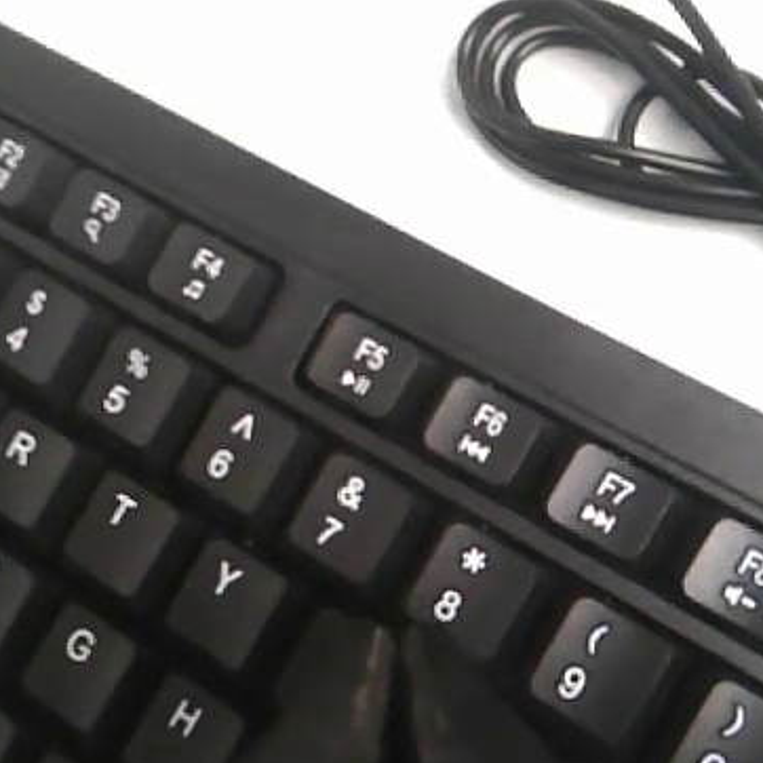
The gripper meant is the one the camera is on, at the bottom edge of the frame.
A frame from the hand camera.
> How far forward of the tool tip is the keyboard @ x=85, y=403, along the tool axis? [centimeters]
about 4.6 centimeters
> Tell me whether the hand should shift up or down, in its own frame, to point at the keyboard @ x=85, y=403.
up
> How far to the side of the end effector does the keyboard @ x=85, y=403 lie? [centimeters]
left 4.5 centimeters
